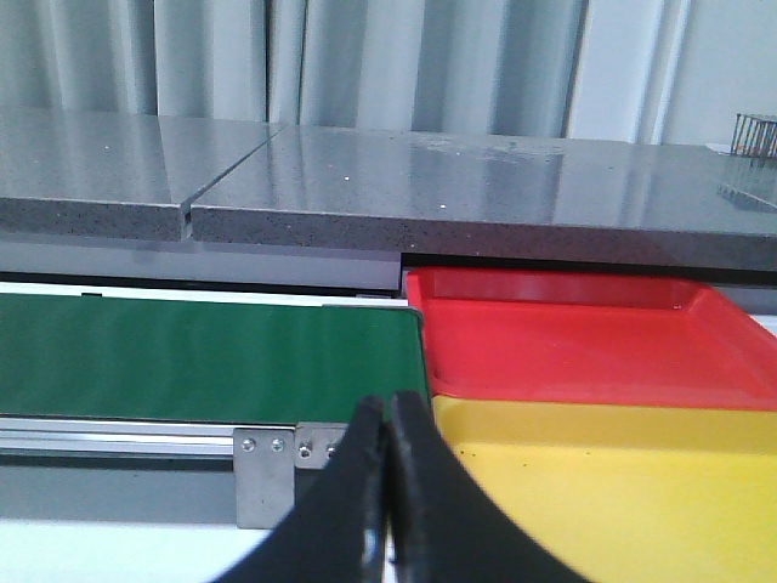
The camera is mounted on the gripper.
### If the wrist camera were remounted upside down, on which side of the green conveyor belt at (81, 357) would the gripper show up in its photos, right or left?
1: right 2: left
2

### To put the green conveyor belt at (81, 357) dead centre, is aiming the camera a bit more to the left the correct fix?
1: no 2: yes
2

